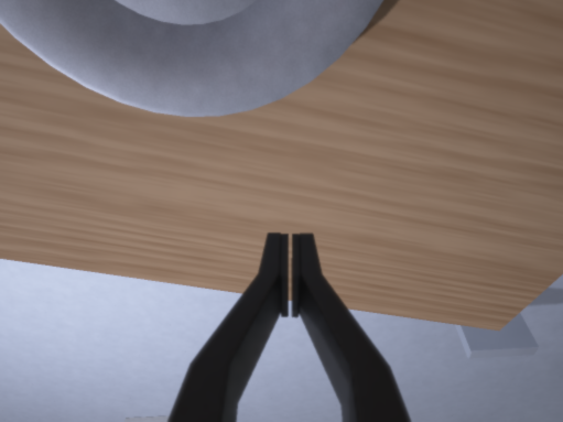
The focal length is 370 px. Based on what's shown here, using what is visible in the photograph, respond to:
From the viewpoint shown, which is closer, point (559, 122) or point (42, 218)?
point (559, 122)

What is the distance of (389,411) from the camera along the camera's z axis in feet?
0.262

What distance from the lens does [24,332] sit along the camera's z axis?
6.939 ft

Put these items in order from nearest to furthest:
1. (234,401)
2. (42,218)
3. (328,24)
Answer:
(234,401)
(328,24)
(42,218)

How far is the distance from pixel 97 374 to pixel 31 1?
2772mm

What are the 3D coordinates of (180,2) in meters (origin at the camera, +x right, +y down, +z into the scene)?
(-0.047, -0.096, 0.172)

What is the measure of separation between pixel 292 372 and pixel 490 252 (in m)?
2.355

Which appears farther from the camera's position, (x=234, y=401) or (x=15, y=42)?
(x=15, y=42)

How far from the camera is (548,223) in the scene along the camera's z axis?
265mm

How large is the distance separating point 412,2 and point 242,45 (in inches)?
3.22

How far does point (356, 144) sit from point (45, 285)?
2.052 metres

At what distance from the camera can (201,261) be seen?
0.295m

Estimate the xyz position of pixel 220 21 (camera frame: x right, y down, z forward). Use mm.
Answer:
(-29, -89, 177)

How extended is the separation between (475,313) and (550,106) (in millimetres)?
201

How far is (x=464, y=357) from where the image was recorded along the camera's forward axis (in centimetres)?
226.8

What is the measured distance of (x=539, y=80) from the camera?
0.199m

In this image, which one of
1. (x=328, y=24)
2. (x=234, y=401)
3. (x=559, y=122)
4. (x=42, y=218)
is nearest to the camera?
(x=234, y=401)

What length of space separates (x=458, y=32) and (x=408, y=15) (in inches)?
1.08

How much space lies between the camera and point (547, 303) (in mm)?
1904

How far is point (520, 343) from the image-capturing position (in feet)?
5.157

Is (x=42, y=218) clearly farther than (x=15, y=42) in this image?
Yes

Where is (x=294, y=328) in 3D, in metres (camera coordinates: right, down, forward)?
(0.073, 0.652, 2.074)

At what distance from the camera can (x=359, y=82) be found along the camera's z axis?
0.655 ft
